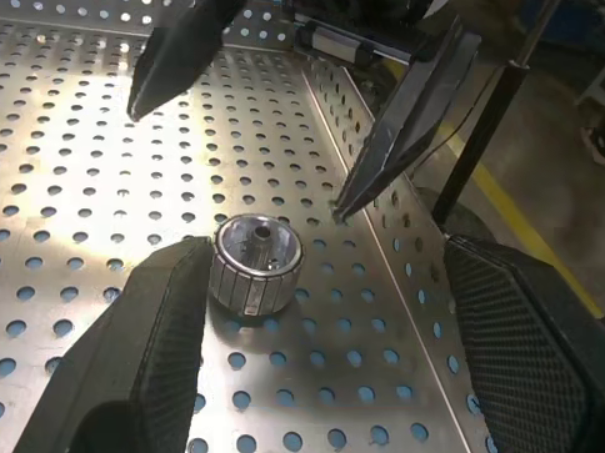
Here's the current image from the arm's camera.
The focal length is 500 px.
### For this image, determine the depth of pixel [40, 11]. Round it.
It's about 13 in away.

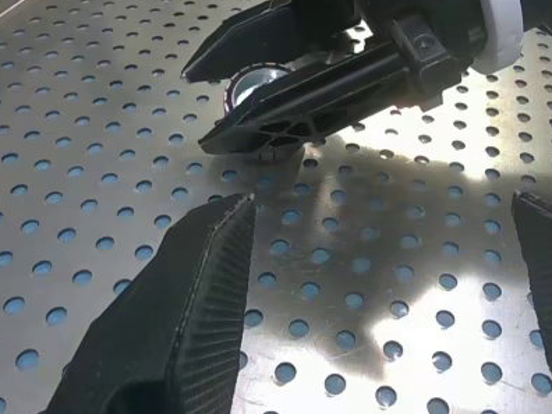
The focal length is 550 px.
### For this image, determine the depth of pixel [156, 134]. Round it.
It's about 10 in away.

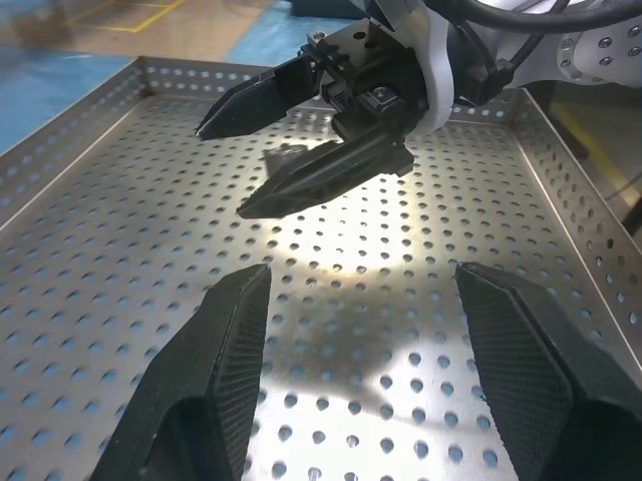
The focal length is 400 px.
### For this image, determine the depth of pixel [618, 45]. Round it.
It's about 8 in away.

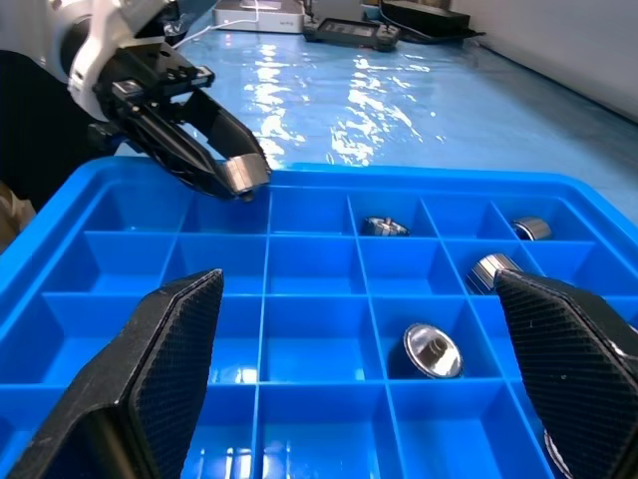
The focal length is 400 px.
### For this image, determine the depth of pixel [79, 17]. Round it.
It's about 9 in away.

